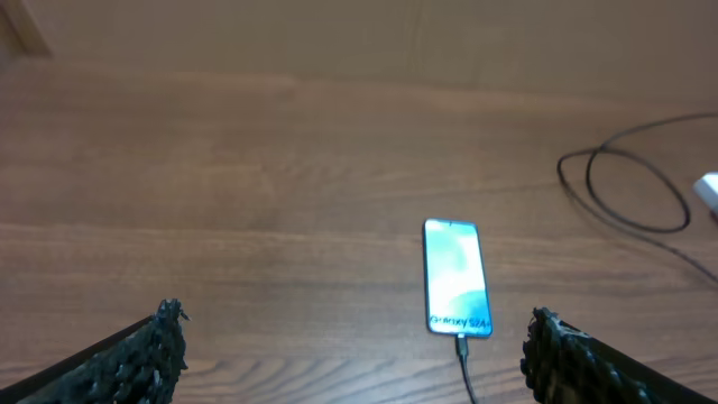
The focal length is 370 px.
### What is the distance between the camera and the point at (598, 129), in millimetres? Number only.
705

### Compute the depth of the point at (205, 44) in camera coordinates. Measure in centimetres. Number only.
66.6

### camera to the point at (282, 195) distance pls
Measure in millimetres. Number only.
524

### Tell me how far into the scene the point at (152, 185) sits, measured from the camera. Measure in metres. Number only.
0.511

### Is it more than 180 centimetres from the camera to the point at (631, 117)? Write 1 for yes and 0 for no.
0

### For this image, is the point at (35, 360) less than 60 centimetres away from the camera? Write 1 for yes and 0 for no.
1

